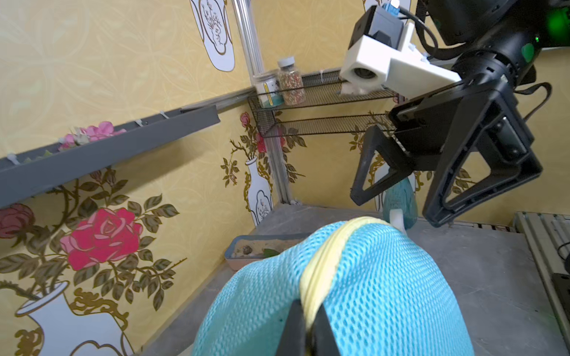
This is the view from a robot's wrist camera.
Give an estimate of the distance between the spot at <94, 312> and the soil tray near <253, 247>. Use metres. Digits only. 0.341
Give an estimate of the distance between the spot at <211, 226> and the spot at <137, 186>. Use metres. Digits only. 0.231
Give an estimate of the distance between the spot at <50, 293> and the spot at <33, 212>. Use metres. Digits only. 0.131
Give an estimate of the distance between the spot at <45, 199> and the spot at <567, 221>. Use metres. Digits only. 1.075
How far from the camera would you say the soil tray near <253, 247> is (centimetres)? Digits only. 69.0
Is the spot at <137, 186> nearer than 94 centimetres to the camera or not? Yes
